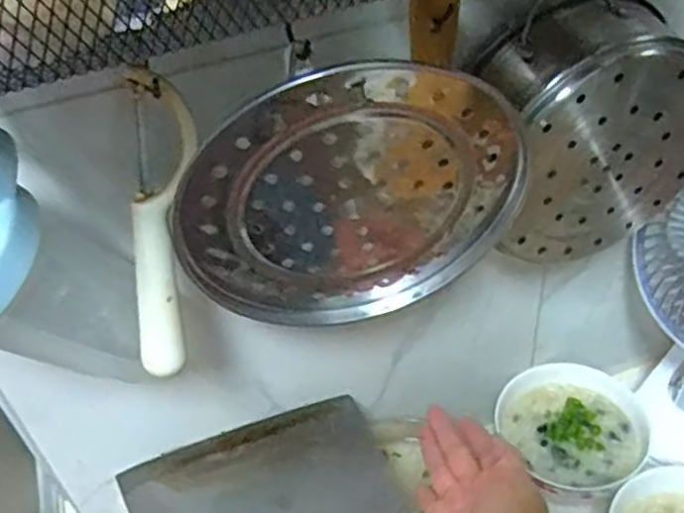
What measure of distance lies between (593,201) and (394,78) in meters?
0.187

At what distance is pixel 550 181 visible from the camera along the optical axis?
42.3 cm

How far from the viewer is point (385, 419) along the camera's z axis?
24.58 inches

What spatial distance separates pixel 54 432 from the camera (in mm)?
519

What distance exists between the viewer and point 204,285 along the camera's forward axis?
15.98 inches

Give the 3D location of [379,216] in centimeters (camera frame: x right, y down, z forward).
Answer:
(2.1, -2.2, 40.0)

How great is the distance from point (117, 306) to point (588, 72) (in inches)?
11.76

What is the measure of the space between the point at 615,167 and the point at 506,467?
206mm

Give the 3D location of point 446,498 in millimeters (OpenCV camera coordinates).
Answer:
(74, 171, 508)

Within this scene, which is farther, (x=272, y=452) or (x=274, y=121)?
(x=272, y=452)

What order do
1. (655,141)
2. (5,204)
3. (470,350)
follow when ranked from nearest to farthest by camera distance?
(5,204)
(655,141)
(470,350)

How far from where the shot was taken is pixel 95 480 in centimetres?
54.4

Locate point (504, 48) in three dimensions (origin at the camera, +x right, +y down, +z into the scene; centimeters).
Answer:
(9.3, -11.9, 41.1)

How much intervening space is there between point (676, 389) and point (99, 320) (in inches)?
20.66

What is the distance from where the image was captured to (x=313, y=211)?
0.384 meters

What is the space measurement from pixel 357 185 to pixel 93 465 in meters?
0.319

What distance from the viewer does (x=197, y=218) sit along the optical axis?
365 millimetres

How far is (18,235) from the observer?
0.307 m

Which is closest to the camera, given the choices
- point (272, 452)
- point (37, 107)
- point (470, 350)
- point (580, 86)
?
point (37, 107)

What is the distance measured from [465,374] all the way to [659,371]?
19.2 centimetres

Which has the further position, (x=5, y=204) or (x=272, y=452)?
(x=272, y=452)

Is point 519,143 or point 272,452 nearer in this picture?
point 519,143

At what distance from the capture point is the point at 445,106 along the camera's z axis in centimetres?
35.1
